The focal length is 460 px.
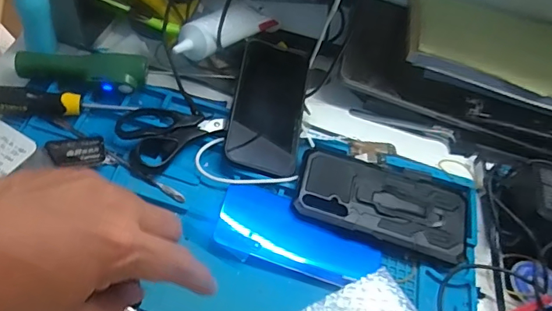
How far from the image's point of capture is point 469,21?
563mm

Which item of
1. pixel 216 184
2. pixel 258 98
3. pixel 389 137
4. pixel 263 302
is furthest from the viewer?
pixel 389 137

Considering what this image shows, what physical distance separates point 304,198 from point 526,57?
11.62 inches

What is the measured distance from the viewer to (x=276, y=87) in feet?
1.637

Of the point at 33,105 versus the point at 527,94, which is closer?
the point at 33,105

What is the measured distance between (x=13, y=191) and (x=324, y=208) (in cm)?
28.7

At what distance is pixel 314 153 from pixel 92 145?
0.716 ft

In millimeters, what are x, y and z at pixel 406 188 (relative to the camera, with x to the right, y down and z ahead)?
(119, 32, 467)

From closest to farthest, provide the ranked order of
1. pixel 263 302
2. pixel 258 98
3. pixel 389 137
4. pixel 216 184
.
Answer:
pixel 263 302 < pixel 216 184 < pixel 258 98 < pixel 389 137

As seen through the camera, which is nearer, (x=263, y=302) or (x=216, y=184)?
(x=263, y=302)

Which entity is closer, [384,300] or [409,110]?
[384,300]

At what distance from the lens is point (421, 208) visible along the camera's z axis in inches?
17.99

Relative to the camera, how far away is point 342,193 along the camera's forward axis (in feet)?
1.475

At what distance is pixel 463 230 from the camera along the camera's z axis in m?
0.455

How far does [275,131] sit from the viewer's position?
479mm

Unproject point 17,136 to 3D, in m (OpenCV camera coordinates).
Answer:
(-0.254, -0.019, 0.423)

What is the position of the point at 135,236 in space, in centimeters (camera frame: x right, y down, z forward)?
(-7.0, 4.1, 22.3)

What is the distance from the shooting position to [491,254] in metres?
0.461

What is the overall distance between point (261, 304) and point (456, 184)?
239 millimetres

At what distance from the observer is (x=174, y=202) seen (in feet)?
1.364

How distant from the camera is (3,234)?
193 mm

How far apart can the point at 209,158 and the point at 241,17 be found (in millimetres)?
160

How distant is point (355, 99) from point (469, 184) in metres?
0.149
